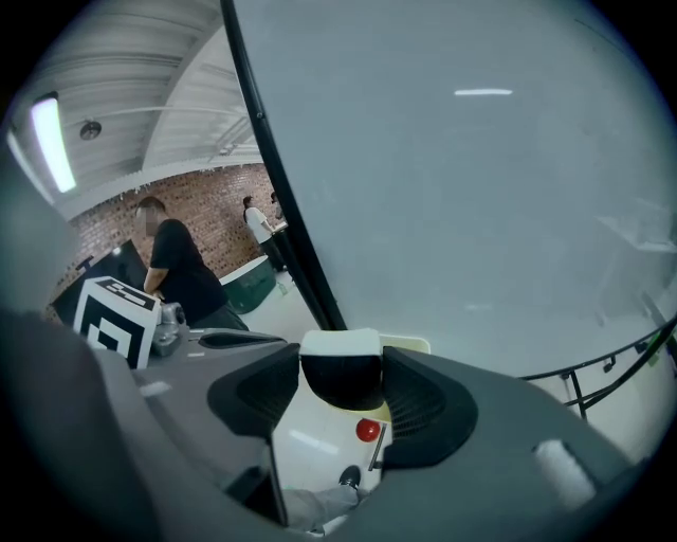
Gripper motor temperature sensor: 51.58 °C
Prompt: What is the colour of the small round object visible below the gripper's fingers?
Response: Bright red

Prompt: Distance of the spot at pixel (x=211, y=247) relative to the eraser located at (x=342, y=360) (inches)?
Response: 131.9

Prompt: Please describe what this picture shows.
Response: A gripper holds a white-and-black block in front of a large whiteboard, with people and a brick wall visible in the background on the left.

Prompt: How far away from the viewer does the eraser located at (x=342, y=360) sit (inches)?
Response: 3.2

Prompt: Find the depth of the spot at pixel (x=330, y=253). In inches, please.
Response: 6.6

Prompt: Which one's nearer, the spot at pixel (x=271, y=332) or the spot at pixel (x=304, y=226)?
Response: spot at pixel (x=304, y=226)

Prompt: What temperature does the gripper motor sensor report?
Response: The gripper motor sensor reports 51.58 °C.

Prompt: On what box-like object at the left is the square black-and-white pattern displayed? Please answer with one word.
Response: Cube

